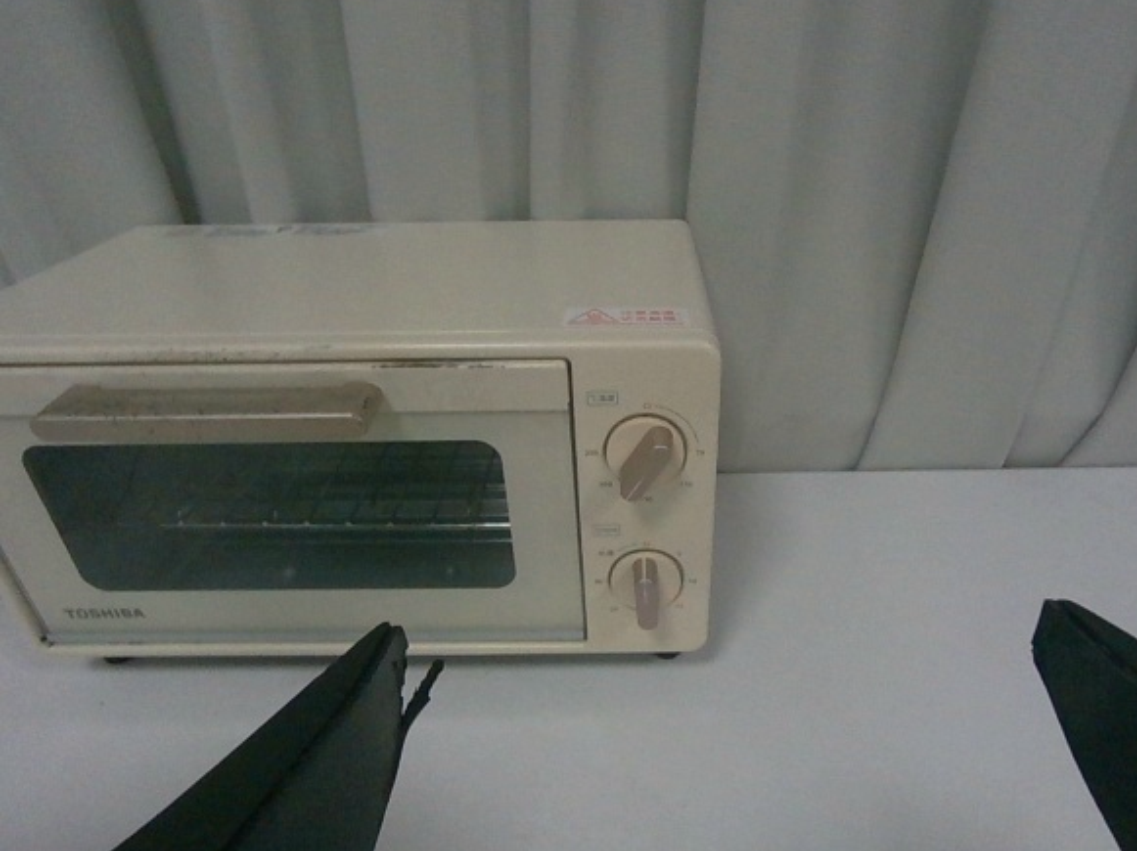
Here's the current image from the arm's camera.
Let me know the depth of the handle at (89, 415).

Roughly 30.8 cm from the viewpoint.

Can u tell how long the handle at (89, 415) is

Looks like 13.2 cm.

